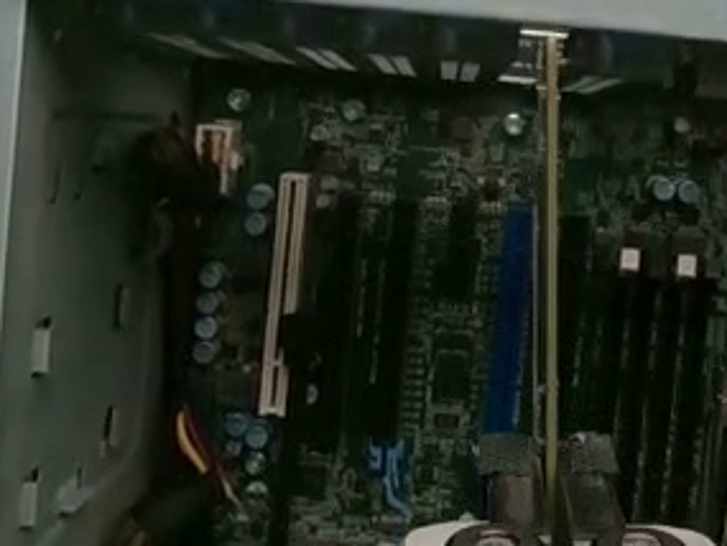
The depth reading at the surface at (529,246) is 37 centimeters.
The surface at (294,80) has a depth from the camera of 37 centimeters.
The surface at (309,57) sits 31 centimeters from the camera.
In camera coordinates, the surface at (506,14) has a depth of 21 centimeters.
